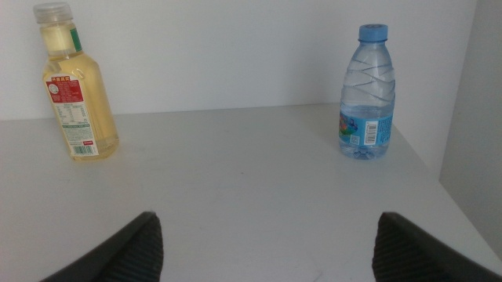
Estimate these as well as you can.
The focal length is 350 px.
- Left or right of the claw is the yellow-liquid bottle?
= left
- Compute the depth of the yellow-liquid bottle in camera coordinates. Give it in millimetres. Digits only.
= 450
